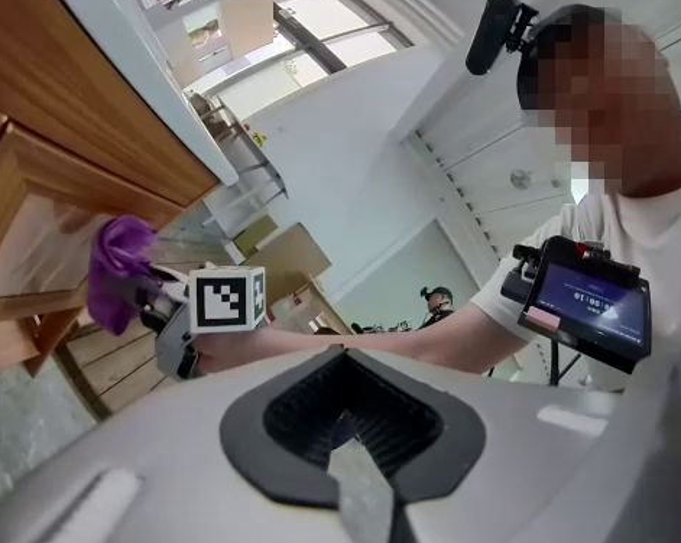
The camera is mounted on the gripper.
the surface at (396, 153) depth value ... 265 centimeters
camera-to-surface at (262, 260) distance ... 239 centimeters
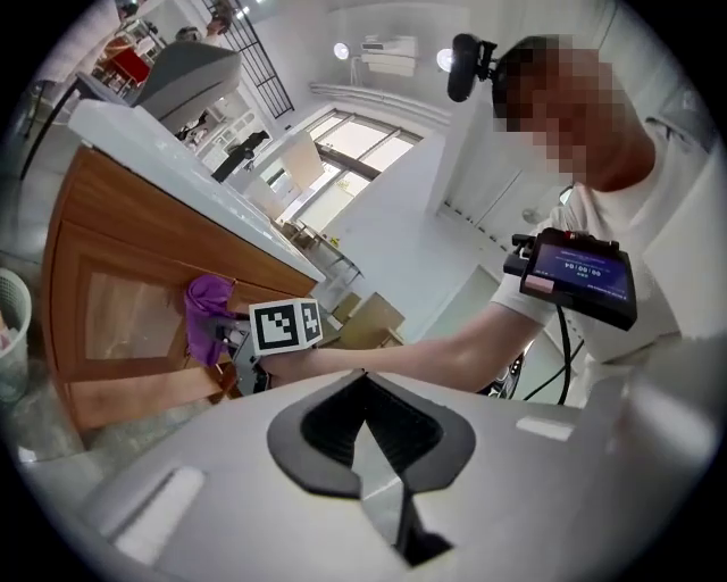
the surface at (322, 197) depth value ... 364 centimeters
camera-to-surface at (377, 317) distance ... 266 centimeters
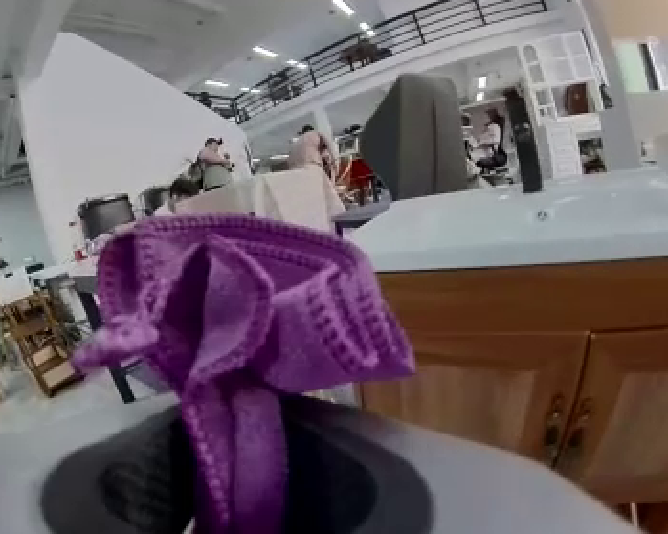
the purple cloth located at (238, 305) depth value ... 9 centimeters
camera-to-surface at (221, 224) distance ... 9 centimeters
